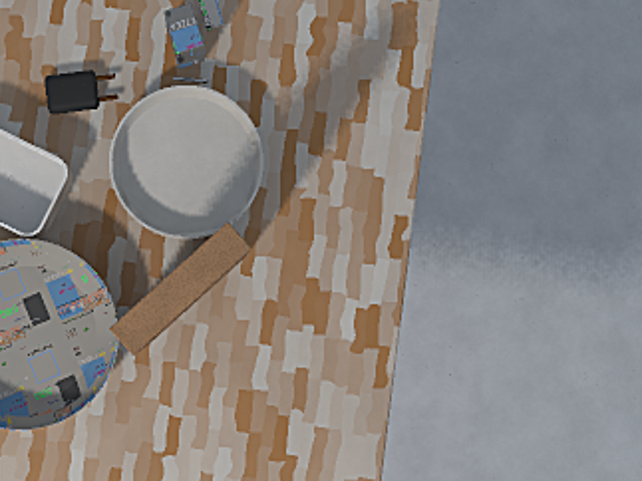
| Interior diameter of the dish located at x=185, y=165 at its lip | 0.132 m |
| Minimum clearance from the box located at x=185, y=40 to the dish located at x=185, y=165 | 0.021 m |
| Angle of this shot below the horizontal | 84 degrees |
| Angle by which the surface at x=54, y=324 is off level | 0 degrees |
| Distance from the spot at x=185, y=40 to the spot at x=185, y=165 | 0.118 m |
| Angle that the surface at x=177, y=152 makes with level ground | 0 degrees |
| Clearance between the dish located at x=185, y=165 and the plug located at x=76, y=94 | 0.020 m |
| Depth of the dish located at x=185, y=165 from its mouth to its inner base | 0.022 m |
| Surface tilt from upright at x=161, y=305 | 90 degrees |
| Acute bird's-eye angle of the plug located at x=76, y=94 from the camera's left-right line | 8 degrees |
